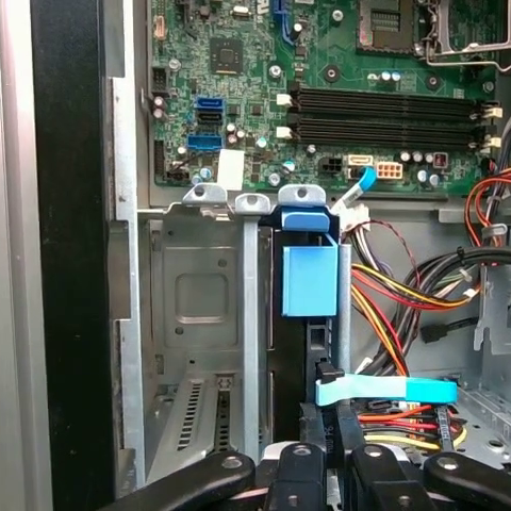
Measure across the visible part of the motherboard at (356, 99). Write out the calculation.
Actual size ≈ 24.2 cm
Edge pixels: (149, 99), (492, 99)
Size in pixels = 492 - 149 = 343 px
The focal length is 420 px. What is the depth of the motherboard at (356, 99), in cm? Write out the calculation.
Depth = focal length * actual size / size in pixels = 420 * 24.2 / 343 = 29.6 cm
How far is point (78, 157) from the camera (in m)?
0.124
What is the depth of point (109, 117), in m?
0.129
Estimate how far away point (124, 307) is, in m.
0.136
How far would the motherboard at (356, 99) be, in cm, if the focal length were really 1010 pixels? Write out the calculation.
Depth = focal length * actual size / size in pixels = 1010 * 24.2 / 343 = 71.3 cm
